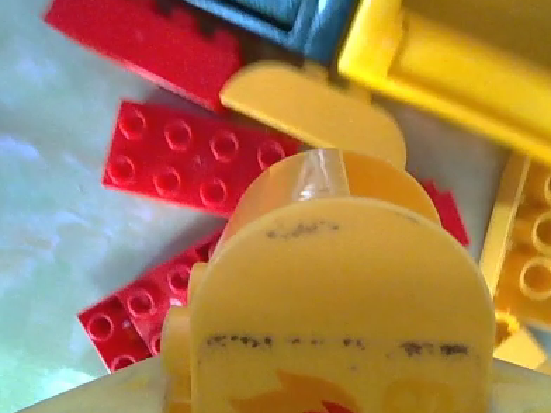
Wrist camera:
Input: How far is pixel (236, 198) from where the picture was taken? Roughly is fine. Tell me briefly.
Output: Maybe 187 millimeters.
Input: Depth of pixel (416, 249) from the viewer? Roughly is fine. Tell me briefly.
Output: The camera is 68 millimeters from pixel (416, 249).
Input: depth from camera for pixel (526, 174)
Roughly is fine. Tell me briefly.
Output: Close to 178 millimeters.
Input: How far away does pixel (137, 89) sit from the point where this was shot? Roughly is fine. Tell me briefly.
Output: I'd estimate 209 millimeters.
